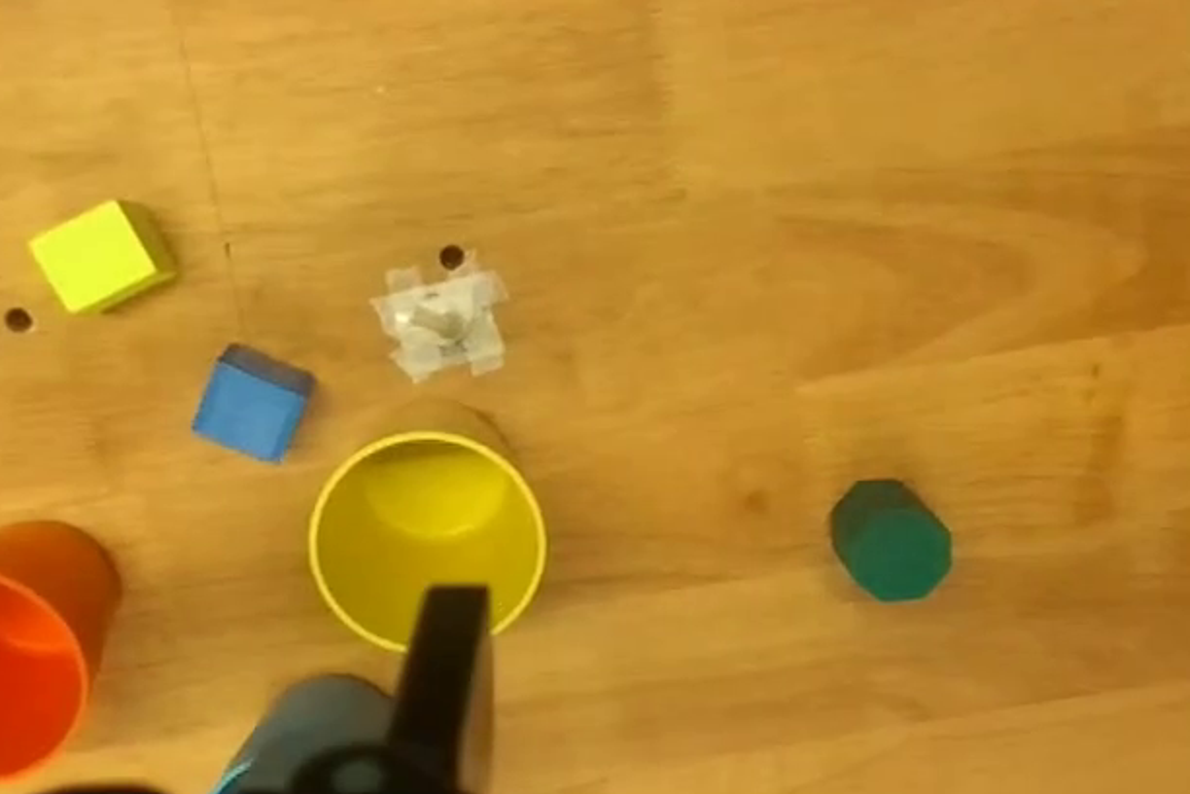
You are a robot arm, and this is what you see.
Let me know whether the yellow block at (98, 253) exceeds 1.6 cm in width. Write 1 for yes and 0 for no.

1

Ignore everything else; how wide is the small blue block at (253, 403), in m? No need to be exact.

about 0.03 m

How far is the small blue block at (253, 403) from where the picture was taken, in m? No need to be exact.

about 0.51 m

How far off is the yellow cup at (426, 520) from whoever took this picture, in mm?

about 555 mm

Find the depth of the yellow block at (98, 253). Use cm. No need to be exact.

about 49 cm

